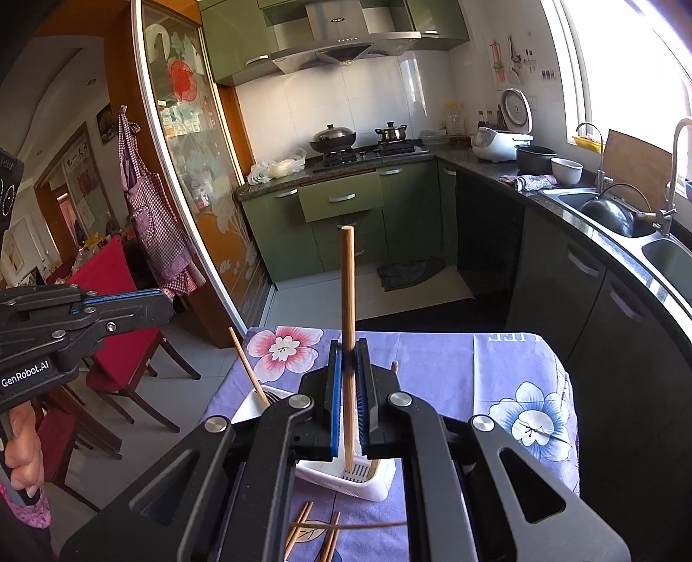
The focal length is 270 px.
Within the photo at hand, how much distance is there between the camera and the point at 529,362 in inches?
13.72

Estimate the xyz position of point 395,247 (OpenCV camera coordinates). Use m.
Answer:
(0.359, -0.268, 1.823)

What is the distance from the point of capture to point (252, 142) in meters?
1.83

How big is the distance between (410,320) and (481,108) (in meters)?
1.58

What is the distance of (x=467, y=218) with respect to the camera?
1.26 metres

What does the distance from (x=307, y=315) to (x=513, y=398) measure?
4.900 feet

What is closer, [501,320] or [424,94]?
[501,320]

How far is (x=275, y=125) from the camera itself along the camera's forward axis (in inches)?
69.76

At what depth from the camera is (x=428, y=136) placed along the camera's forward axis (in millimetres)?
1800

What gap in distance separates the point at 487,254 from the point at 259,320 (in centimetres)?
138.8

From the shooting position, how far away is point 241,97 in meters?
1.60

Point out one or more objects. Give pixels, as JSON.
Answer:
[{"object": "upright chopstick", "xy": [347, 302]}, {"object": "white holder", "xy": [346, 474]}]

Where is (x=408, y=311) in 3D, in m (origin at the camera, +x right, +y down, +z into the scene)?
(0.383, 0.153, 1.558)

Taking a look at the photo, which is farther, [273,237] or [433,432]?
[273,237]

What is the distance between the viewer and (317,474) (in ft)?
0.55

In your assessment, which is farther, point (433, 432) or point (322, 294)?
point (322, 294)

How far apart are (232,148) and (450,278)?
175.8cm

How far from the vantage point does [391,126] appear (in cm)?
158.4
